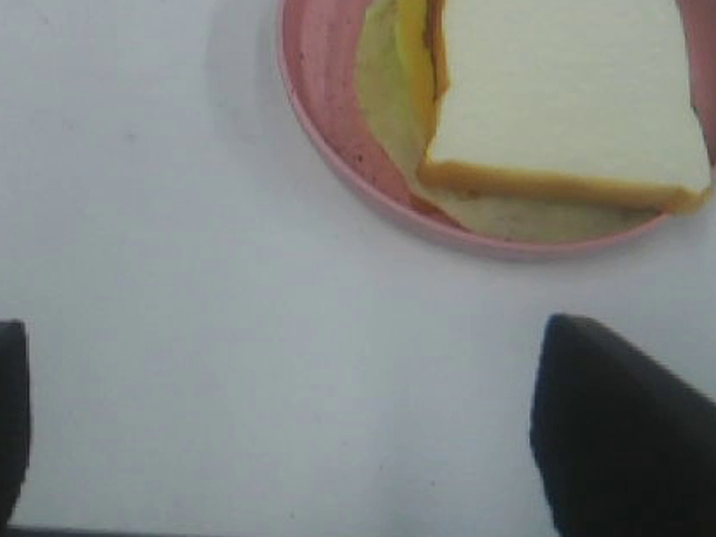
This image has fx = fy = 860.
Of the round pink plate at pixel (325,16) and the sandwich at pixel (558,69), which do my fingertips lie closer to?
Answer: My pick is the sandwich.
